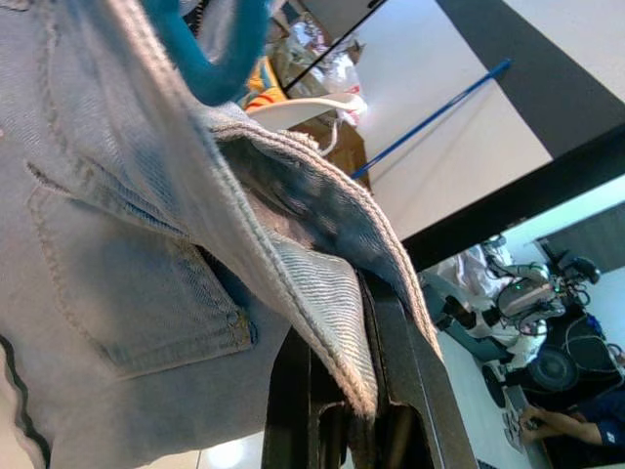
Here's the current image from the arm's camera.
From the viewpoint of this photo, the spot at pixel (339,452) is 6.3 centimeters away.
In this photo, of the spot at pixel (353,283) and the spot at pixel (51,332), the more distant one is the spot at pixel (51,332).
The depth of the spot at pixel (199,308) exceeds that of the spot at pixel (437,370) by 5.3 centimeters.
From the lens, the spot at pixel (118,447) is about 15.8 centimeters away.
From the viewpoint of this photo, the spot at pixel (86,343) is 16.1 centimeters away.
